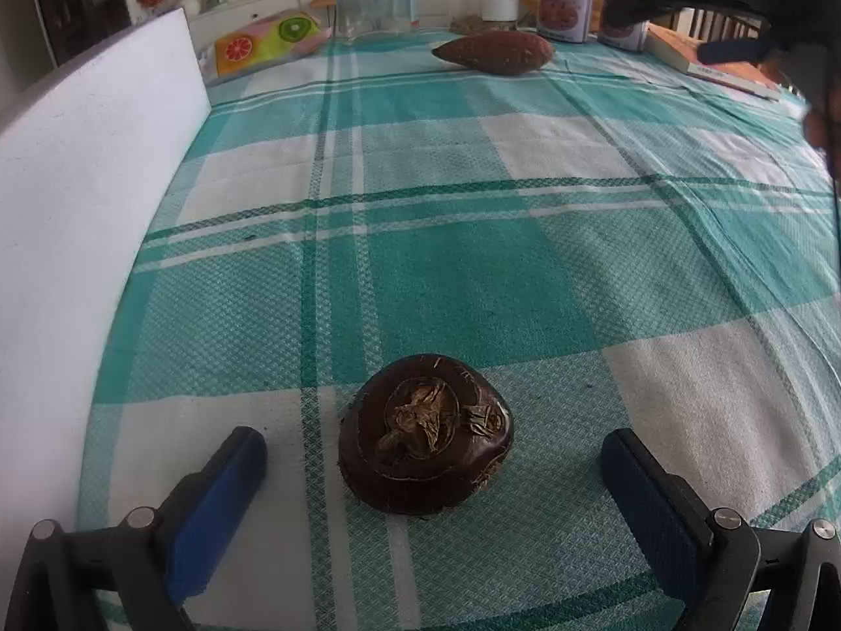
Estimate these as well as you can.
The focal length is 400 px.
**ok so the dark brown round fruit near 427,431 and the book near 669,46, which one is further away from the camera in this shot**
The book

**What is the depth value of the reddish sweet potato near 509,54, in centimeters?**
27 cm

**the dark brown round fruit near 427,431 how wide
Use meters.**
0.04 m

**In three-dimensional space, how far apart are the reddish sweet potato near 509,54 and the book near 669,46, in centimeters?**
28 cm

